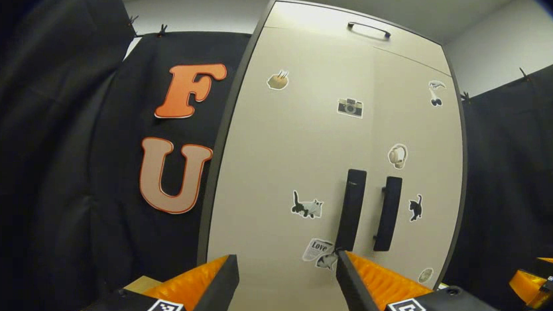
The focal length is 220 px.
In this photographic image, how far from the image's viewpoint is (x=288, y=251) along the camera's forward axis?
322 millimetres

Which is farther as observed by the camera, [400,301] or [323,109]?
[323,109]

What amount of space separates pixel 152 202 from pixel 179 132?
0.36 m

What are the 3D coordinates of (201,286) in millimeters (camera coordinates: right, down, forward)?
(-44, 84, 93)

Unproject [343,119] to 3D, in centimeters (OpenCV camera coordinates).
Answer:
(12.0, -7.4, 36.6)

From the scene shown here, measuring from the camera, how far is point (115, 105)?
2.465ft

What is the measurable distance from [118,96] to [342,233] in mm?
1070

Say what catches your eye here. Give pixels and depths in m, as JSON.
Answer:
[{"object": "shoe cabinet", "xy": [288, 289], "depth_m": 0.310}, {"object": "dark upright handle", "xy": [353, 209], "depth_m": 0.304}, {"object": "cat", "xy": [306, 207], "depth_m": 0.336}]

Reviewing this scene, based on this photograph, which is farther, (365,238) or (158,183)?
(158,183)

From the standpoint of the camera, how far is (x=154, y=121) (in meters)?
0.82

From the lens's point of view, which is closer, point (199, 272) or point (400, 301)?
point (400, 301)

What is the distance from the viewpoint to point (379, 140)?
1.166ft

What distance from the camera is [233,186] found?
34.4 centimetres

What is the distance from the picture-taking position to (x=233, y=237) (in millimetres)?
326

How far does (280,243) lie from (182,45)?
1.14 metres

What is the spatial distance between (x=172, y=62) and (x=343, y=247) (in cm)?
111.1

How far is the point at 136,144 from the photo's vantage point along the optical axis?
79.6 cm

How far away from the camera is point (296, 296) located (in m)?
0.31
